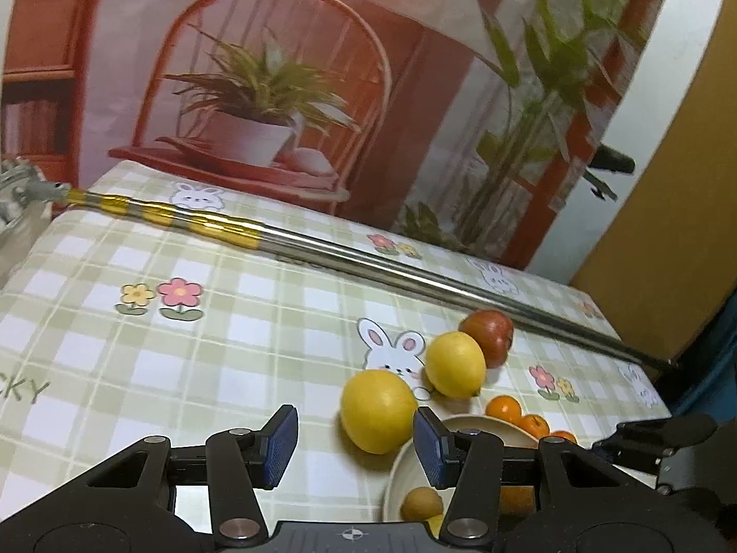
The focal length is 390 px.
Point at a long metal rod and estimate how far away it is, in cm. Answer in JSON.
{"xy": [246, 233], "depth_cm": 38.5}
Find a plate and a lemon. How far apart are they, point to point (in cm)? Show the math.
Plate: pixel (407, 474), depth: about 24.6 cm
Lemon: pixel (379, 404), depth: about 24.2 cm
Difference in the image plane: about 5.5 cm
Depth difference = 24.6 - 24.2 = 0.4 cm
Straight-line distance = sqrt(difference in the image plane^2 + depth difference^2) = sqrt(5.5^2 + 0.4^2) = 5.5 cm
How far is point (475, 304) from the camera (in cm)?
46.3
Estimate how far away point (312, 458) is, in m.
0.246
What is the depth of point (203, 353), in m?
0.275
